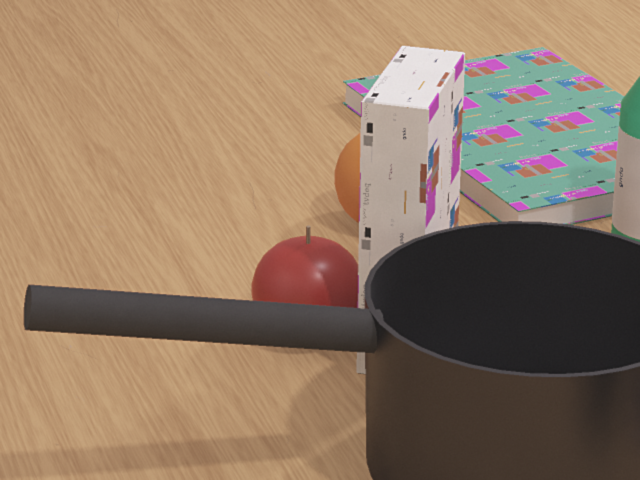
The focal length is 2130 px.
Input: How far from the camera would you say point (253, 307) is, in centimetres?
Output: 101.4 centimetres
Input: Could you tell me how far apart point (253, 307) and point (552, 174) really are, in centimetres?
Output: 41.3 centimetres
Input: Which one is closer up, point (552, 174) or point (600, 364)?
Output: point (600, 364)
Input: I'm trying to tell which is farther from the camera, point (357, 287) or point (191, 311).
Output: point (357, 287)
